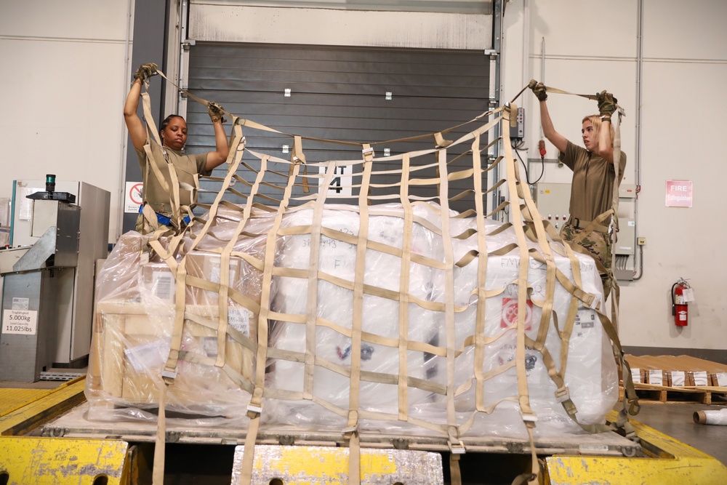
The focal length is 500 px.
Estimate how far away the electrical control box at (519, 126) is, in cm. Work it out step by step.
Opposite edges: (518, 107), (517, 139)
Physical size ≈ 39.1 cm
Size in the image = sqrt((518 - 517)^2 + (139 - 107)^2) = 32 px
Distance = focal length * physical size / size in the image = 500 * 39.1 / 32 = 610.9 cm
